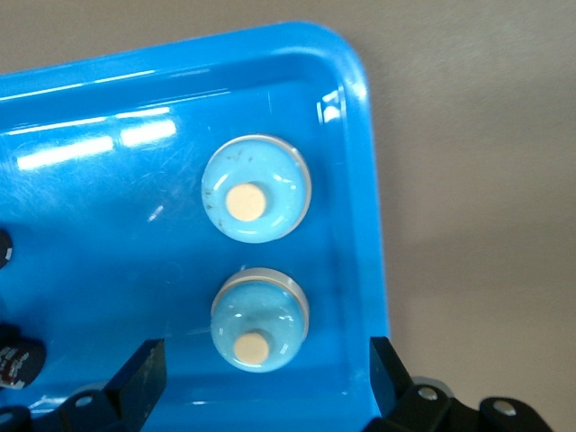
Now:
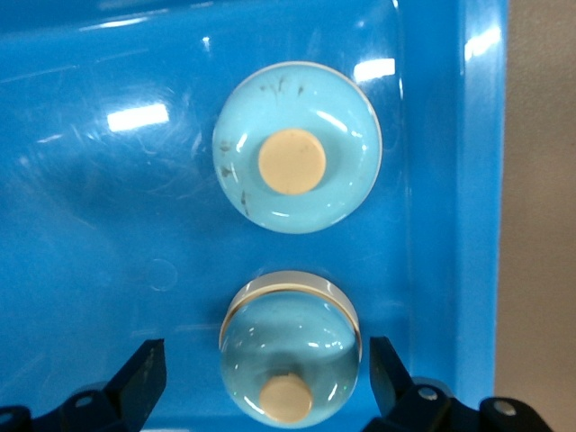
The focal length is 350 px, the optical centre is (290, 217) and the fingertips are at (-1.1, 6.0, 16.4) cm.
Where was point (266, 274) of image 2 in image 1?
[241, 270]
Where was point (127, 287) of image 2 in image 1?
[148, 282]
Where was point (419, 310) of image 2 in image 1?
[345, 293]
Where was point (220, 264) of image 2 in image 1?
[212, 264]
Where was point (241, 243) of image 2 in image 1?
[224, 249]
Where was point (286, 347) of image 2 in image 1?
[252, 316]
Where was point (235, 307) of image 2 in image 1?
[220, 292]
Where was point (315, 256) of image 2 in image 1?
[273, 257]
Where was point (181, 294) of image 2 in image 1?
[186, 286]
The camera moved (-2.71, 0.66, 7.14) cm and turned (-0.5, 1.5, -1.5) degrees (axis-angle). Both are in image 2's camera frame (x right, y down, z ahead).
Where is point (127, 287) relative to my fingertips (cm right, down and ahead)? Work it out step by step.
In image 1: (148, 282)
Lens distortion: small
Corrected for the turn = (148, 282) rotated by (0.5, -1.5, 1.5) degrees = (136, 276)
Disparity in y = 276 - 287 = -11 px
Pixels from centre = 276 - 217 = 59 px
Depth = (focal length × move down - pixels from centre × move ahead) / disparity = (350 × 0.66 - 59 × 7.14) / (-11) = (231 - 421.26) / (-11) = -190.26 / (-11) = 17.3 cm
Right of the camera = (x - centre x) × depth / focal length = (127 - 290) × 17.3 / 350 = -8.1 cm
Down from the camera = (y - centre y) × depth / focal length = (287 - 217) × 17.3 / 350 = 3.5 cm
From the fingertips = (right, down, depth) - fingertips = (-8.1, 3.5, 17.3) - (-1.1, 6.0, 16.4) = (-7.0, -2.5, 0.9) cm
Between the fingers? no
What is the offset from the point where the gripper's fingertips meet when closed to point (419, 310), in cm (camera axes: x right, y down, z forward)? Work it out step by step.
In image 1: (345, 293)
Lens distortion: small
Corrected for the turn = (345, 293) rotated by (0.5, -1.5, 1.5) degrees = (334, 291)
Disparity in x = 334 - 419 = -85 px
Pixels from centre = 334 - 290 = 44 px
Depth = (focal length × move right - pixels from centre × move ahead) / disparity = (350 × (-2.71) - 44 × 7.14) / (-85) = (-948.5 - 314.16) / (-85) = -1262.66 / (-85) = 14.9 cm
Right of the camera = (x - centre x) × depth / focal length = (419 - 290) × 14.9 / 350 = 5.5 cm
Down from the camera = (y - centre y) × depth / focal length = (310 - 217) × 14.9 / 350 = 4.0 cm
From the fingertips = (right, down, depth) - fingertips = (5.5, 4.0, 14.9) - (-1.1, 6.0, 16.4) = (6.6, -2.0, -1.5) cm
Between the fingers? no
